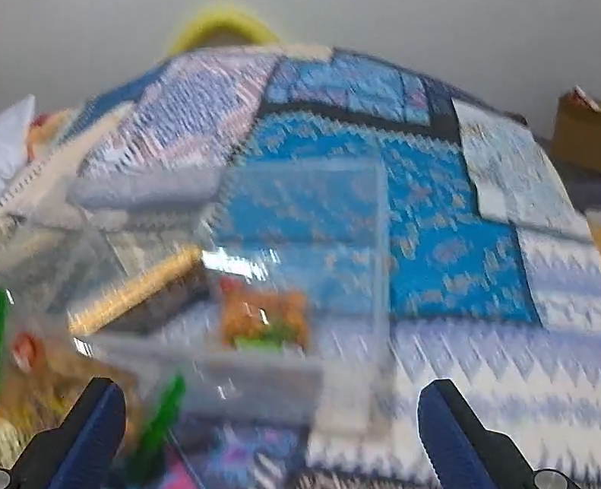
1. How far is pixel (316, 246) from me, looking through this camera?
0.355 m
2. distance camera the orange snack packet at (264, 321)
0.261 m
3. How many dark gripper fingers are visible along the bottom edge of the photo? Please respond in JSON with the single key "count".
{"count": 2}
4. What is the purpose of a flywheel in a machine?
A flywheel stores rotational energy and helps to keep the speed of a machine steady.
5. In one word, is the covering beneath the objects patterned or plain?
Patterned
6. Can you tell how far pixel (105, 444) is from the camera?
0.087 m
7. Camera-wise, pixel (295, 422) or pixel (239, 188), which is closer?
Pixel (295, 422)
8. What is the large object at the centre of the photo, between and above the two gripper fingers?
It is a transparent plastic container with a few items in it.
